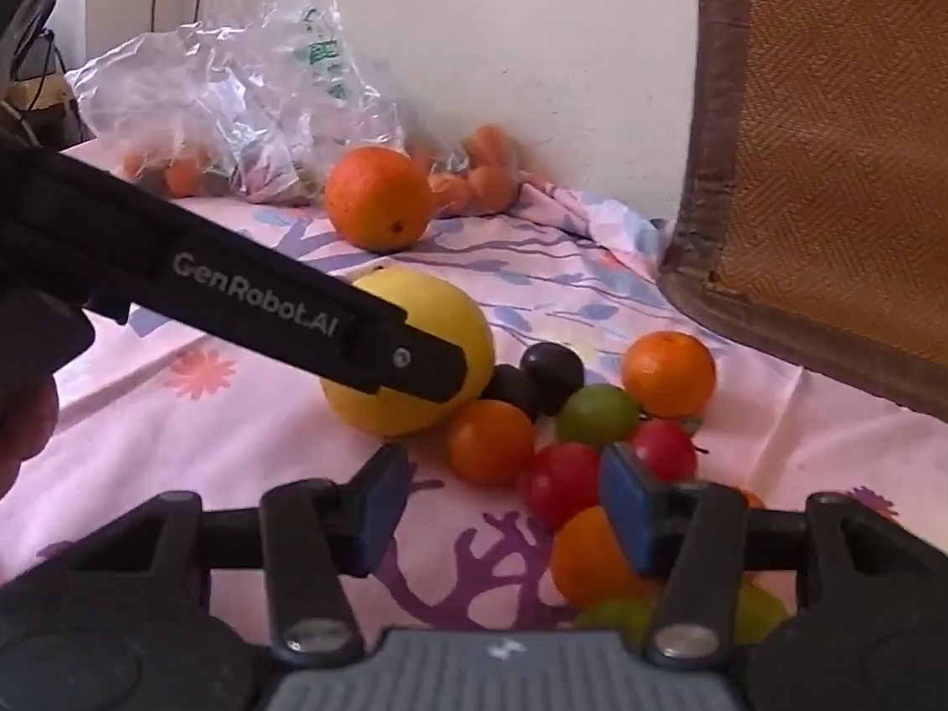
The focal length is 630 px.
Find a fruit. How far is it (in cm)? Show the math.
Pixel: (379, 197)
Opposite edges: (329, 175), (427, 224)
Span in pixels = √((427 - 329)² + (224 - 175)²) = 110 px
Physical span ≈ 6.9 cm
Depth = focal length · physical span / span in pixels = 630 · 6.9 / 110 = 39.5 cm
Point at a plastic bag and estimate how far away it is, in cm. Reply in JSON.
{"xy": [248, 99], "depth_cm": 44.6}
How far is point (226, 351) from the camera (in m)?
0.262
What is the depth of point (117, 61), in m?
0.410
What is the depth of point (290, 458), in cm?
21.1
